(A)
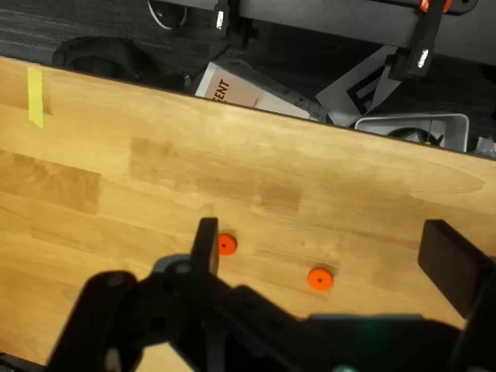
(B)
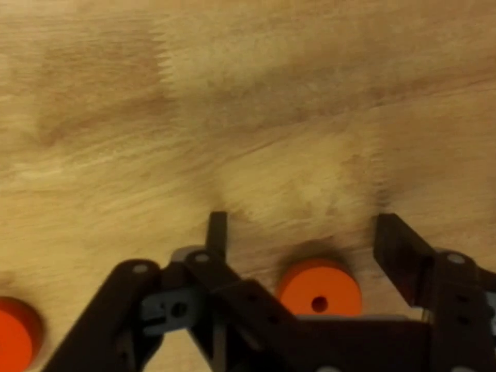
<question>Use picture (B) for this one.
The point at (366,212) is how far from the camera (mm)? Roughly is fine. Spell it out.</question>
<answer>One hundred seventy-one millimetres</answer>
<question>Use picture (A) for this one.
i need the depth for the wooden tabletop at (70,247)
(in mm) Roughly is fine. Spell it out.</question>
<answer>Six hundred sixty-nine millimetres</answer>
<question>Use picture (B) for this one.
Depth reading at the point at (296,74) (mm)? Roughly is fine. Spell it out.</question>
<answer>One hundred fifty-eight millimetres</answer>
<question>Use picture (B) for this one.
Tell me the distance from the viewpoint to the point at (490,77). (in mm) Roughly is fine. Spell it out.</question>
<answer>One hundred sixty-four millimetres</answer>
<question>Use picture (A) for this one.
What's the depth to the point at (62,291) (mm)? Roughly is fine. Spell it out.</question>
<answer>Seven hundred six millimetres</answer>
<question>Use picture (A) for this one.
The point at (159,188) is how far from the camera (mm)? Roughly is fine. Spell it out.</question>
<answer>Five hundred ninety-six millimetres</answer>
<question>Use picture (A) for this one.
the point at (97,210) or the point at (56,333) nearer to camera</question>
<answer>The point at (97,210)</answer>
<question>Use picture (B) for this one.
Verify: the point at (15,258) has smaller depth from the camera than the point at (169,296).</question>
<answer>No</answer>
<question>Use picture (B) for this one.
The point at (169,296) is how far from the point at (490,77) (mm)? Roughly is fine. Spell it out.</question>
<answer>One hundred fifty-seven millimetres</answer>
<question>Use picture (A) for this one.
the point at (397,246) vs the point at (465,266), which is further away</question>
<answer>The point at (397,246)</answer>
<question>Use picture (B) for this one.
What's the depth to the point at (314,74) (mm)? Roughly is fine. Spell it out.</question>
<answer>One hundred fifty-eight millimetres</answer>
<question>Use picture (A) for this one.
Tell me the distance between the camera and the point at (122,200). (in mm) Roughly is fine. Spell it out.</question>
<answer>Six hundred sixteen millimetres</answer>
